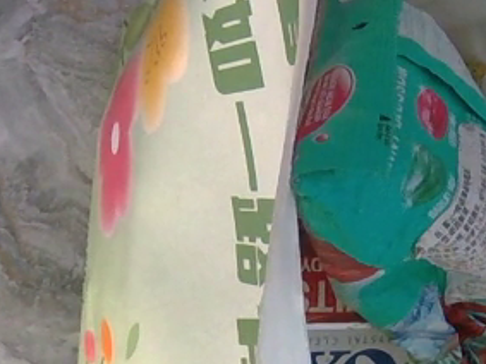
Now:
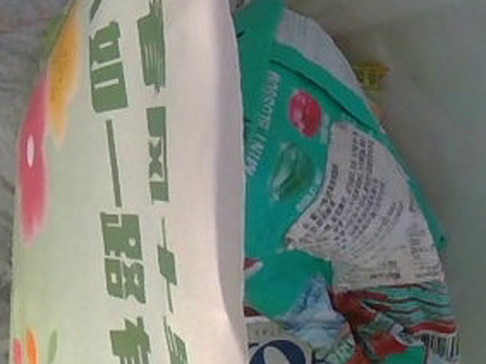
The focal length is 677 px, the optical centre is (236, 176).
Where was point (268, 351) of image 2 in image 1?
[360, 359]
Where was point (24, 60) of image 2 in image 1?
[104, 50]
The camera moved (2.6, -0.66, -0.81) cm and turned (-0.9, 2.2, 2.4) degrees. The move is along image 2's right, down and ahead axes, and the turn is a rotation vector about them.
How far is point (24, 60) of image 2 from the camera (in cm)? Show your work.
Same point in image 1: (104, 50)
Lens distortion: small
Corrected for the turn = (104, 50) rotated by (0.9, -2.2, -2.4) degrees = (71, 44)
Shift in x = 71 − 24 = 47 px
Pixels from centre = 71 − 236 = -165 px
Depth = (focal length × move right − pixels from centre × move ahead) / shift = (677 × 2.6 − (-165) × (-0.81)) / 47 = (1760.2 − 133.65) / 47 = 1626.55 / 47 = 34.6 cm
